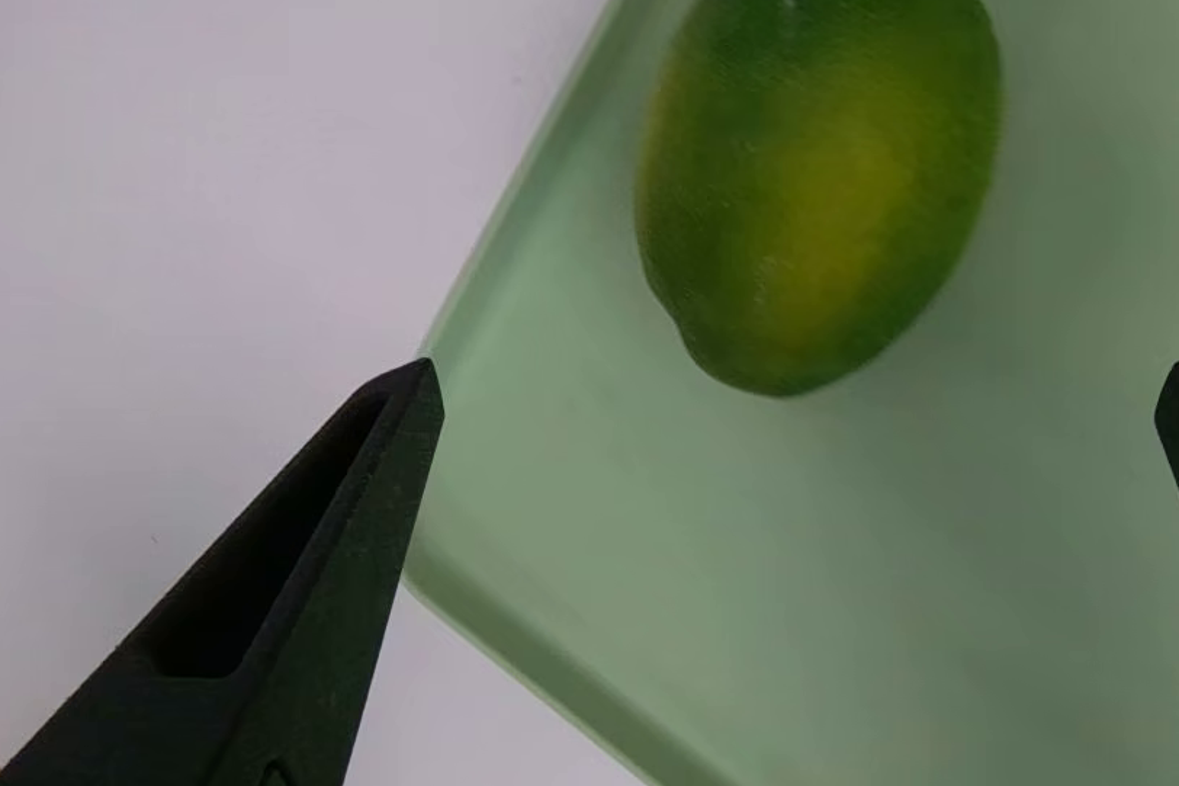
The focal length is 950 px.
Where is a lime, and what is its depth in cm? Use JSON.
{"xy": [818, 154], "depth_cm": 15.3}
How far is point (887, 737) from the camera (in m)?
0.225
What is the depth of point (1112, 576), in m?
0.207
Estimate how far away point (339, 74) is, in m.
0.246
